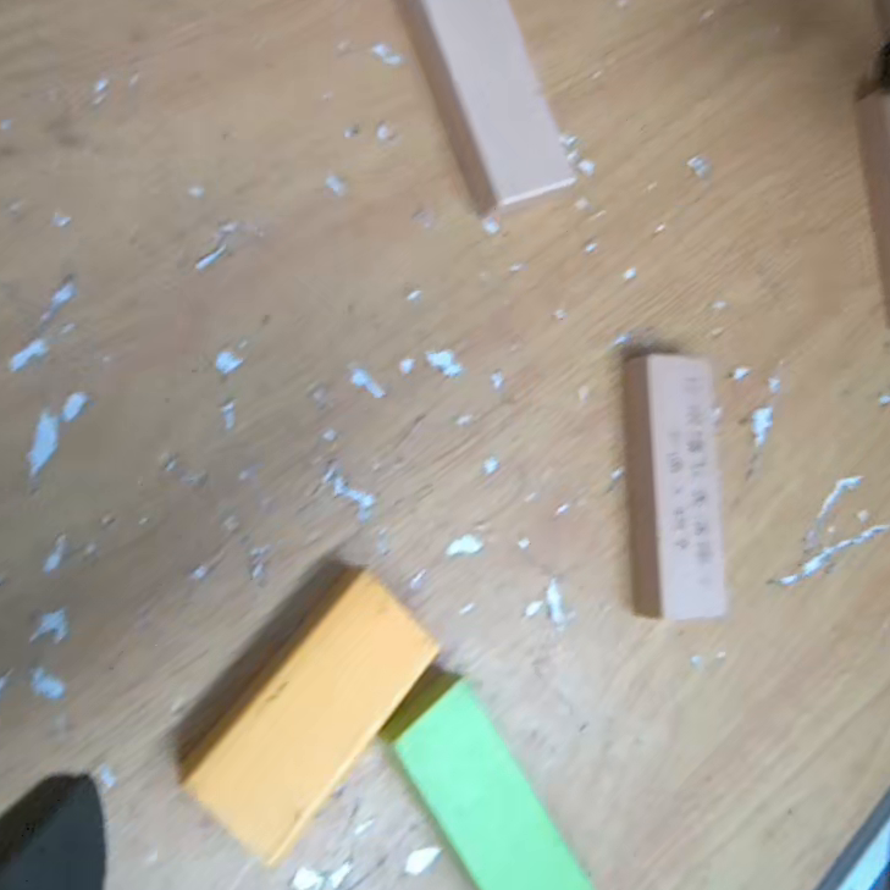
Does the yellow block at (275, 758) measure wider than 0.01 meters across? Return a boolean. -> True
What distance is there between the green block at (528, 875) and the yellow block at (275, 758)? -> 0.075 meters.
